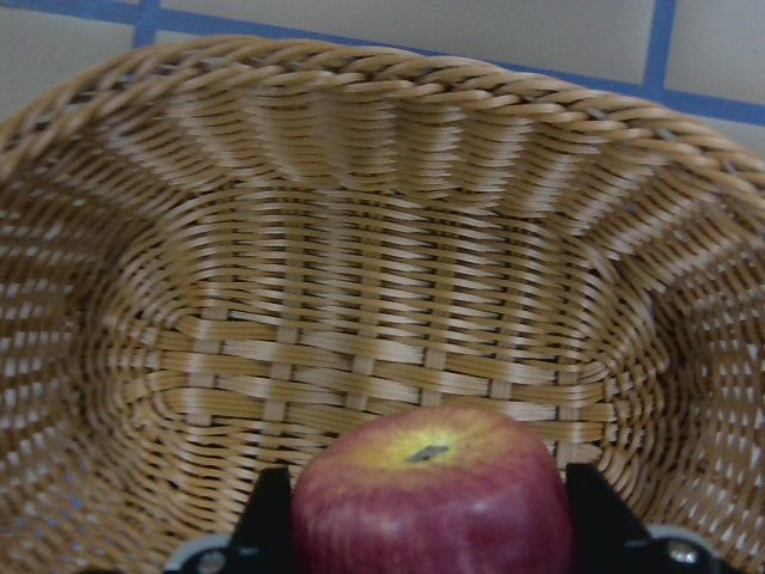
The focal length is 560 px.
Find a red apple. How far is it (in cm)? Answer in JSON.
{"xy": [439, 489], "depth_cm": 12.9}
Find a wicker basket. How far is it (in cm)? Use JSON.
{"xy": [271, 245], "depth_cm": 24.6}
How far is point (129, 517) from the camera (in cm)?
24.1
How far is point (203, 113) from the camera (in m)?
0.201
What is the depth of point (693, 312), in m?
0.241
